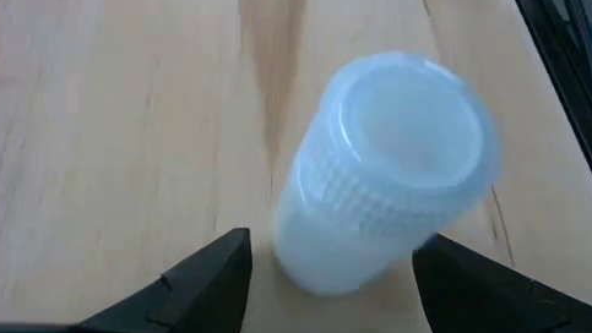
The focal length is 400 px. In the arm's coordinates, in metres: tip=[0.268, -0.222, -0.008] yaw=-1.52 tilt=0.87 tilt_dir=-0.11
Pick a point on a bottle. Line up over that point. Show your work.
Bottle: pixel (380, 170)
Going straight down, the gripper lands at: (339, 248)
Gap right in the picture ≈ -0.008 m (as if seen from straight overhead; perspective puts the point's pixel right of the landing spot)
Gap up in the picture ≈ -0.006 m (as if seen from straight overhead; perspective puts the point's pixel above the landing spot)
Picture right, in the arm's axes = (cos(yaw), sin(yaw)) = (cos(-1.52), sin(-1.52)) = (0.051, -0.999)
Picture up, in the arm's axes = (-sin(yaw), cos(yaw)) = (0.999, 0.051)
Move = gap right × picture right + gap up × picture up = -0.008 × (0.051, -0.999) + (-0.006) × (0.999, 0.051) = (-0.006, 0.008) m
Target = tip + move = (0.268, -0.222) + (-0.006, 0.008) = (0.262, -0.214) m
Distance to move = √((-0.006)² + 0.008²) = 0.010 m
Already lined up (within 0.02 m)? 0.010 < 0.02, so yes
